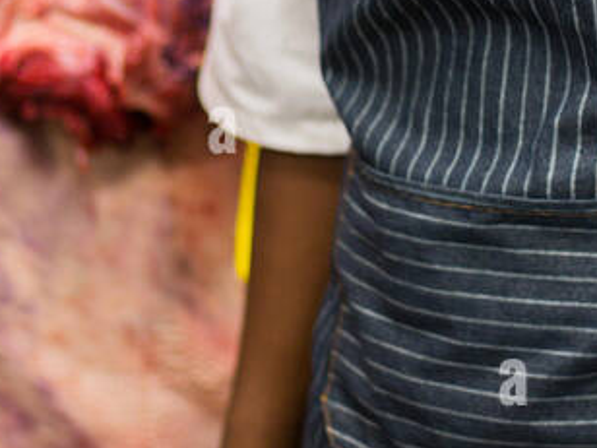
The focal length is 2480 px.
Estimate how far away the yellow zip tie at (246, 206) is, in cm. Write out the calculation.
Edges: (251, 144), (240, 281)
Actual size ≈ 10.5 cm
Apparent size = √((251 - 240)² + (281 - 144)²) = 137 px
Distance from the camera = focal length · actual size / apparent size = 2480 · 10.5 / 137 = 190.1 cm
